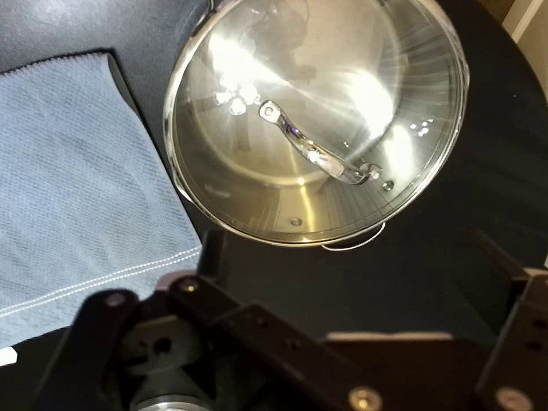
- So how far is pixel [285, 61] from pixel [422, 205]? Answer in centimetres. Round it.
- Approx. 27 centimeters
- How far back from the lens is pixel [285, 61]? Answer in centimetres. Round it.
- Approx. 43 centimeters
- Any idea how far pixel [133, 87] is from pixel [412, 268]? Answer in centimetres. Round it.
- Approx. 46 centimeters
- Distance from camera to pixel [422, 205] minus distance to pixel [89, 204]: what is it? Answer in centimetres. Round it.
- Approx. 8 centimeters
